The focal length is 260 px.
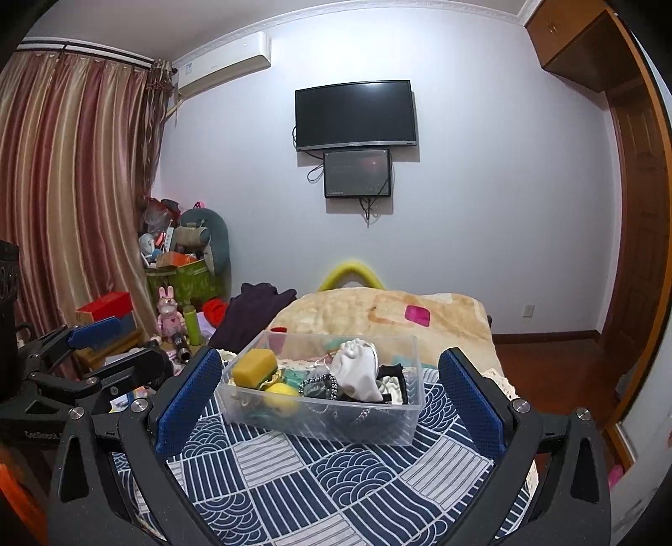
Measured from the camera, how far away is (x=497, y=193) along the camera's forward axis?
4.182 ft

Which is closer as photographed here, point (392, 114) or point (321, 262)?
point (392, 114)

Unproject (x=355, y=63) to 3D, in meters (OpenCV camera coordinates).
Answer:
(0.170, -1.395, 1.247)

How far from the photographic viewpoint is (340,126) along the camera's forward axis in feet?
4.407

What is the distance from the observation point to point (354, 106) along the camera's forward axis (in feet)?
4.223

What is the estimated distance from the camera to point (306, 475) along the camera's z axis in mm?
223

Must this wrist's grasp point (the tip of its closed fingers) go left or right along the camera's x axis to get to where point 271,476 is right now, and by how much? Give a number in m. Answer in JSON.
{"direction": "left", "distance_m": 0.064}

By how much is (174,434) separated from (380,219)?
155.2cm

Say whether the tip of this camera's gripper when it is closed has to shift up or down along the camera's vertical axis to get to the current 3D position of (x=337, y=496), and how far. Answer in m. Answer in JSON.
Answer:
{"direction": "down", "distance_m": 0.182}

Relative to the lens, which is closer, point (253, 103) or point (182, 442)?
point (182, 442)

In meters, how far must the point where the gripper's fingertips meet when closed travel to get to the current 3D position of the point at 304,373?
0.266

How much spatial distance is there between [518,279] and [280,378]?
1686 mm

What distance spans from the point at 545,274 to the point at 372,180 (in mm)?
1325

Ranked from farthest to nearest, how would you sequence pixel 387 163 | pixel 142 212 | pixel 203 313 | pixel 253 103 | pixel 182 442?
pixel 142 212, pixel 253 103, pixel 387 163, pixel 203 313, pixel 182 442

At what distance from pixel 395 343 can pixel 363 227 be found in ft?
4.098

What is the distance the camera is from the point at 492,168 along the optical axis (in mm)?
1239

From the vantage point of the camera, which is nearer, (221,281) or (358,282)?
(358,282)

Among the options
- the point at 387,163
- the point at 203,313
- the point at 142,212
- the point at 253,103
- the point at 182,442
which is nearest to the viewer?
the point at 182,442

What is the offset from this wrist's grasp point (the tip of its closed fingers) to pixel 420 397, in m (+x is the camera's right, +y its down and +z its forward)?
(0.095, 0.088, 0.114)

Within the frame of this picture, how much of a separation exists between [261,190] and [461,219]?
4.264 feet

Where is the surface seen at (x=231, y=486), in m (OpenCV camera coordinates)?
(-0.107, 0.229, 0.203)

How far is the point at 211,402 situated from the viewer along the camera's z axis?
349mm

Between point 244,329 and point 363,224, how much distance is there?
3.323ft

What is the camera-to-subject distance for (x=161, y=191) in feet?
6.082

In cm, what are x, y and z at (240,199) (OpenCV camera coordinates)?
(-62.1, -56.0, 169.9)

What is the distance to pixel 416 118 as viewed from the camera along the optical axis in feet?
4.154

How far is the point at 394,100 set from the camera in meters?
1.218
